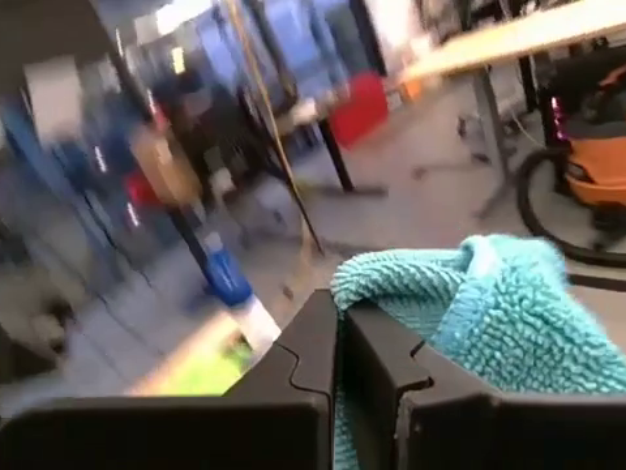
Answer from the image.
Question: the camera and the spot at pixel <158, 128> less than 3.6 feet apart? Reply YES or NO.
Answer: NO.

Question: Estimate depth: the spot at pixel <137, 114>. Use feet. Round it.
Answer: 11 feet.

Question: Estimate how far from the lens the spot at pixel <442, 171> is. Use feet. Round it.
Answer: 11 feet.

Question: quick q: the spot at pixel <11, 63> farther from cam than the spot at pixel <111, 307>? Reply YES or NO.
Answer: NO.

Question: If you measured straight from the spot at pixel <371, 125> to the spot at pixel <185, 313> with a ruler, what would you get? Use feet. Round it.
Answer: 10 feet.

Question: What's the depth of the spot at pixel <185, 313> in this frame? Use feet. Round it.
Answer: 9 feet.

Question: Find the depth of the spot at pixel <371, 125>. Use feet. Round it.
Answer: 16 feet.

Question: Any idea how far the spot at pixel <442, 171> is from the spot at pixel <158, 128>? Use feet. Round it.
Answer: 7 feet.

